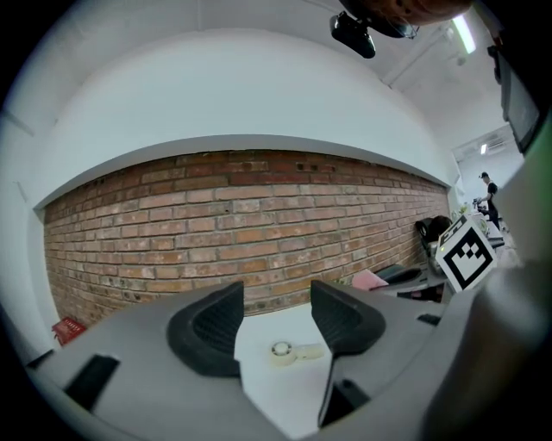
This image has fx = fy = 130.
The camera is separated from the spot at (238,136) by 15.7 inches.
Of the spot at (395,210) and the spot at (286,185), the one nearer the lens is the spot at (286,185).
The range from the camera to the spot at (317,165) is 23.8 inches.
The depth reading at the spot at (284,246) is 20.5 inches.
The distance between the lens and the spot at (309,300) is 20.3 inches.
